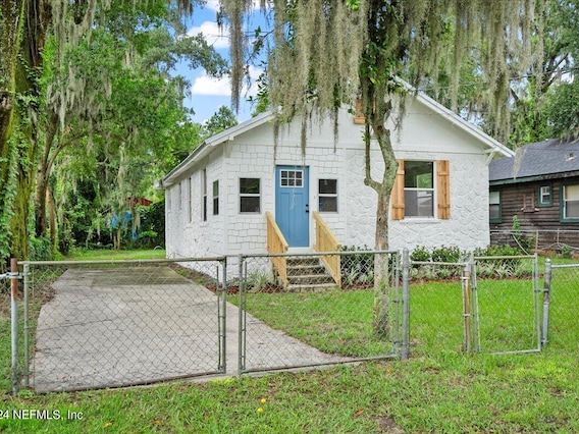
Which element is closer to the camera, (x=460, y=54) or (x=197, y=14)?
(x=460, y=54)

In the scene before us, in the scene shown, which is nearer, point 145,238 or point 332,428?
point 332,428

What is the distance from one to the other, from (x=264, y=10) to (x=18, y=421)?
14.7ft

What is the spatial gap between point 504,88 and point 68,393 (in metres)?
5.38

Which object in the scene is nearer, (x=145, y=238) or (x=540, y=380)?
(x=540, y=380)

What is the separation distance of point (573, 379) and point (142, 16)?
566 inches

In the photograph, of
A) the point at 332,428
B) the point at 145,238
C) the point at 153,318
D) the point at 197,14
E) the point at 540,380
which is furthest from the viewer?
the point at 145,238

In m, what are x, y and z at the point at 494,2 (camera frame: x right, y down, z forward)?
(2.20, -2.30, 5.40)

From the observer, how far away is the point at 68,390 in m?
3.82

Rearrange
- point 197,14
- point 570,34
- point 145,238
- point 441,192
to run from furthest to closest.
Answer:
point 145,238, point 570,34, point 441,192, point 197,14

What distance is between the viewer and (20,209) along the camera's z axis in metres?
8.31

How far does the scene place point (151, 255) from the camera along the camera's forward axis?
67.9ft

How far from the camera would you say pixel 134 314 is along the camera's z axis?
23.4 ft

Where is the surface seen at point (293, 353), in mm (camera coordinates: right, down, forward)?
(36, 1346, 5020)

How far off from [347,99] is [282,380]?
9.41 feet

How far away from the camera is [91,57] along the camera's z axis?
42.6 ft

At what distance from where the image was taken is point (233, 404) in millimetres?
3616

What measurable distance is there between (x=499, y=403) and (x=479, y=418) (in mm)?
316

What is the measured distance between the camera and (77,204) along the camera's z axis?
2368 cm

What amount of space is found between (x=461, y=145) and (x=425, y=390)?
9.62 m

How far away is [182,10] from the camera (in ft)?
31.1

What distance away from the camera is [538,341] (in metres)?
4.93

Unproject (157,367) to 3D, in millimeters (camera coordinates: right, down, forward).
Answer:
(-1184, 1349, 4574)
